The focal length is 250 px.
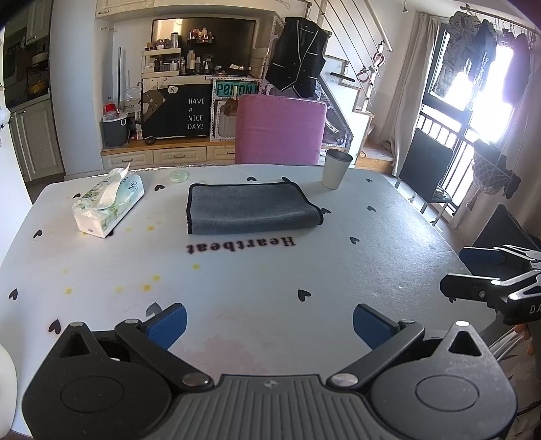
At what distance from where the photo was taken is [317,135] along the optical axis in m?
2.023

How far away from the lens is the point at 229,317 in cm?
38.0

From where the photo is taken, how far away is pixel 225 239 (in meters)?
0.501

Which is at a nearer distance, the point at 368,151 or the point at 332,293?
the point at 332,293

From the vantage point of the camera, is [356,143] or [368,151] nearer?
[356,143]

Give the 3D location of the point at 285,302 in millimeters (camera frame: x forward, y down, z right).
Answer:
(416, 93, 26)

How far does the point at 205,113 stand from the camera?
1879 millimetres

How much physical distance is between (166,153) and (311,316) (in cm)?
205.5

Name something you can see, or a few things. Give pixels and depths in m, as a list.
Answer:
- small round lid (179, 176): 0.632 m
- tissue pack (108, 203): 0.447 m
- metal cup (335, 169): 0.673 m
- black hem (188, 211): 0.516 m
- pink chair (281, 130): 1.884 m
- white table (257, 281): 0.439 m

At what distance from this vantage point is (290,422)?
0.152ft

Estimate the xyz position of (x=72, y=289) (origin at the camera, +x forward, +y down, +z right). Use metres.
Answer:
(0.349, 0.077, -0.356)

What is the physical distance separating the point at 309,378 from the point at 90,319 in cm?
40.6

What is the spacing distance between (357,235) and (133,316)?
19.80 inches

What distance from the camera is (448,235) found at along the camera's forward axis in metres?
2.082

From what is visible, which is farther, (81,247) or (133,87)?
(133,87)

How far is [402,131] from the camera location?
2.538 metres

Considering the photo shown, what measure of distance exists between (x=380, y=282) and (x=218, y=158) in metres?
2.003

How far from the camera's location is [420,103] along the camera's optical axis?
2.180 m
